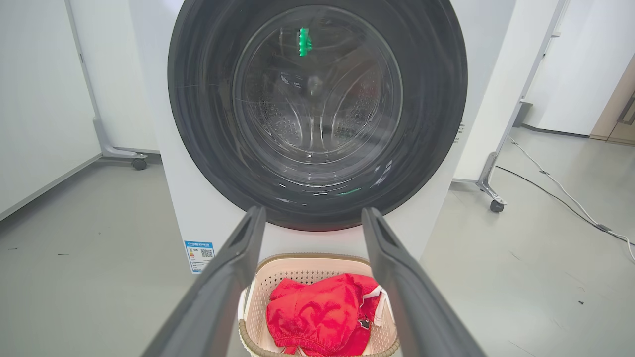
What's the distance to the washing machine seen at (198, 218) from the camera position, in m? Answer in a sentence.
The camera is separated from the washing machine seen at (198, 218) by 0.521m.
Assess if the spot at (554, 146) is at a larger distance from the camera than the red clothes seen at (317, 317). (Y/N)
Y
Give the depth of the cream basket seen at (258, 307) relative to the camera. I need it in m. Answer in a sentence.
Measured from the camera, the cream basket seen at (258, 307) is 0.482m away.
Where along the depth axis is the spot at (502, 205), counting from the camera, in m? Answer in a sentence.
Along the camera's viewing axis, the spot at (502, 205) is 1.060m out.
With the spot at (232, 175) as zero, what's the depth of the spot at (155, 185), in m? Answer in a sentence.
The extra depth of the spot at (155, 185) over the spot at (232, 175) is 0.563m.
